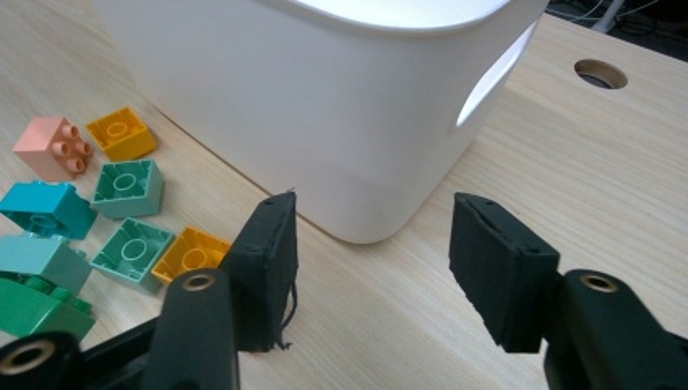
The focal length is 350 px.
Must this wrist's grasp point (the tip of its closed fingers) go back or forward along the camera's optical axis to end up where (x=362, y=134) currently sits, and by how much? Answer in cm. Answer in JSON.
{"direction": "forward", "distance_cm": 2.3}

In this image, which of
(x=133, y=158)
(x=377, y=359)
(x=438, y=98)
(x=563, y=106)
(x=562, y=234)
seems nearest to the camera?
(x=438, y=98)

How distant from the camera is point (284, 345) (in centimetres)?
18.3

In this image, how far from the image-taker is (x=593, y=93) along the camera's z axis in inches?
12.86

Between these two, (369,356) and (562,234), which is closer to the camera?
(369,356)

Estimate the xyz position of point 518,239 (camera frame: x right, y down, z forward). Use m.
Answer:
(0.037, 0.010, 0.074)

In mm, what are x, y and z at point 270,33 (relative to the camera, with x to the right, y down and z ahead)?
(-26, -56, 123)

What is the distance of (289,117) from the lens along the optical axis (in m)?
0.153

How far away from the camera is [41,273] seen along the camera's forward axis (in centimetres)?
17.3

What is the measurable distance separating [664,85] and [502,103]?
0.174 metres

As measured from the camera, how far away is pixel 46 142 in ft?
0.732

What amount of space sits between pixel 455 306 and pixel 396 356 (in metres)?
0.045

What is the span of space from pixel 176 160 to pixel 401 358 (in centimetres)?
20.4

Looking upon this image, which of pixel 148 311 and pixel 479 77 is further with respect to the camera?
pixel 148 311

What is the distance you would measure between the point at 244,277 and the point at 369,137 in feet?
0.266

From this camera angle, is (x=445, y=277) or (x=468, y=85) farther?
(x=445, y=277)

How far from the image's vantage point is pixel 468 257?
0.291ft

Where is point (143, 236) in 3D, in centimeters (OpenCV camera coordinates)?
(-12.0, 2.5, 21.1)

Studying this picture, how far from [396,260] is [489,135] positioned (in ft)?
0.463

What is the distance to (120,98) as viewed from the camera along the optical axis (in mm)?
297

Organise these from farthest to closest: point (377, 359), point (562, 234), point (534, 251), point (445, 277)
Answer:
point (562, 234), point (445, 277), point (377, 359), point (534, 251)

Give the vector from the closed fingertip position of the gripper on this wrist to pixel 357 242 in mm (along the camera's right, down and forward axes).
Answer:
(0, 22, 99)

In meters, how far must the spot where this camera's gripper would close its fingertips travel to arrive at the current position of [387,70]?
0.045

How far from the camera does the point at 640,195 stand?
25.7cm

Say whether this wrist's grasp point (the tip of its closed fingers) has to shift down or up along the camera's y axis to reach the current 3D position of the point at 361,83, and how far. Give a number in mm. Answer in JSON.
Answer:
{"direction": "up", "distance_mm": 43}

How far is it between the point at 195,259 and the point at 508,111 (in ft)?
0.899

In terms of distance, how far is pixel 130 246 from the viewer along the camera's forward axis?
0.195m
